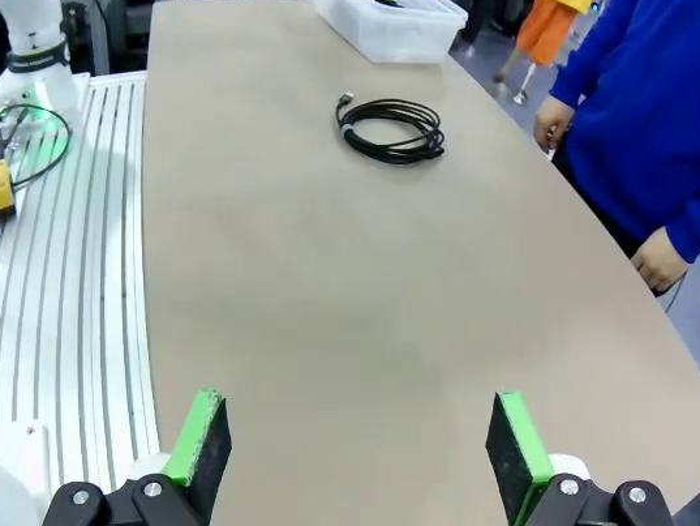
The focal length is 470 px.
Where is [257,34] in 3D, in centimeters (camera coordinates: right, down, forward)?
(-17.6, -44.2, 83.0)

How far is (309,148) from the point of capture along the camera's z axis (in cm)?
59.7

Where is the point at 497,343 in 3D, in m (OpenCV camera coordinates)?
(0.144, 0.078, 0.441)

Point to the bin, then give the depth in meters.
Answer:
[390,16], 0.722 meters

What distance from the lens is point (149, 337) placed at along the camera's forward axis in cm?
38.2

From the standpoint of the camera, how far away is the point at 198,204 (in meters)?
0.498

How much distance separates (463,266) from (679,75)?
49.9 centimetres

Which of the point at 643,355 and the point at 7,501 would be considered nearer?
the point at 7,501

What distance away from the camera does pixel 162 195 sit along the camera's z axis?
1.638 feet

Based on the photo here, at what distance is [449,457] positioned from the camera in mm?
355

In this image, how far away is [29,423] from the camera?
416 mm

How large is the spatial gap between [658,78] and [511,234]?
404 mm

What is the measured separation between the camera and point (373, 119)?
2.206 ft

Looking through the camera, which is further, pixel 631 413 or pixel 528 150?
pixel 528 150

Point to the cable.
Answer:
(393, 128)

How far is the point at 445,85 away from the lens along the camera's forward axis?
2.637 ft

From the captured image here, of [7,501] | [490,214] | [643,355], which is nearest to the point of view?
[7,501]

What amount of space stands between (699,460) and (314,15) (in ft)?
3.449

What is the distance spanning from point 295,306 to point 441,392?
0.153 meters
